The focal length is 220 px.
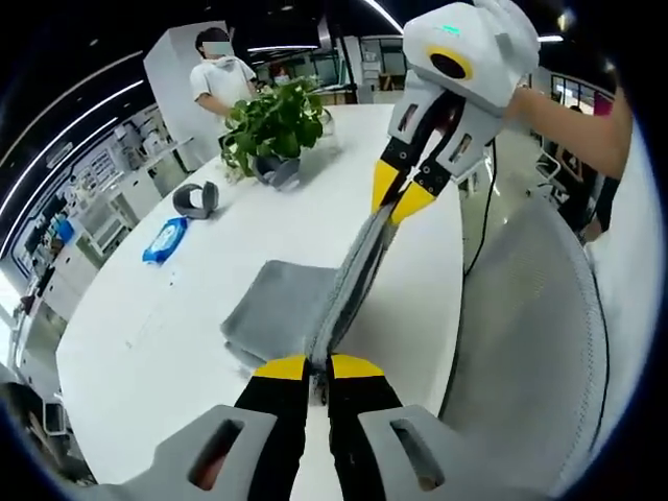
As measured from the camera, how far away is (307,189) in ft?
1.974

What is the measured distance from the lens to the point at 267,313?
0.351 meters

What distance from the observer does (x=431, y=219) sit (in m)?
0.442

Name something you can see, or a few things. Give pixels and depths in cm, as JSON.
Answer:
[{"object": "tabletop", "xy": [157, 334], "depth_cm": 34.7}]

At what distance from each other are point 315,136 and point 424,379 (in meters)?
0.690

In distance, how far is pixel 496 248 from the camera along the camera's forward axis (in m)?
0.277

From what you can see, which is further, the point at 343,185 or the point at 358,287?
the point at 343,185

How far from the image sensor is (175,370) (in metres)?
0.292

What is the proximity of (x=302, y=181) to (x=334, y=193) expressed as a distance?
0.138m

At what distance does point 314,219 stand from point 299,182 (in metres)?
0.203

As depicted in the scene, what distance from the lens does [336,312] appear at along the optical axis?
4.77 inches

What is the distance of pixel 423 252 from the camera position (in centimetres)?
38.9

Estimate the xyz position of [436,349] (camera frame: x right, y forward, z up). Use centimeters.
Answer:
(15.7, 26.7, -13.6)

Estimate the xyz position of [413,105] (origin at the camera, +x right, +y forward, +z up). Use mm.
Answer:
(69, 137, 117)

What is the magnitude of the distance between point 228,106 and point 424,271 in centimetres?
139.1

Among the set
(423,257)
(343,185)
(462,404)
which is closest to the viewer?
(462,404)

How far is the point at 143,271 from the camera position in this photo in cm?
49.8

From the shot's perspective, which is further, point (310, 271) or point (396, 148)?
point (310, 271)
